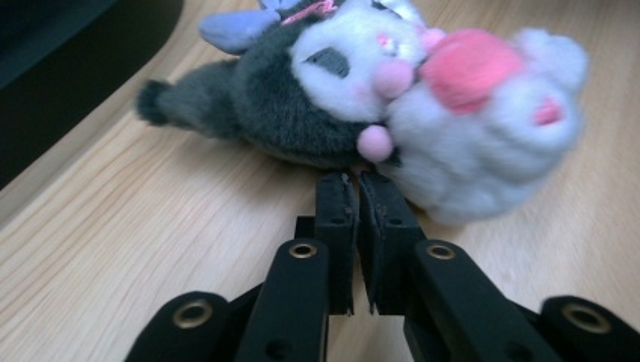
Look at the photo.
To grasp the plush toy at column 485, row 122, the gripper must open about 4.4 cm.
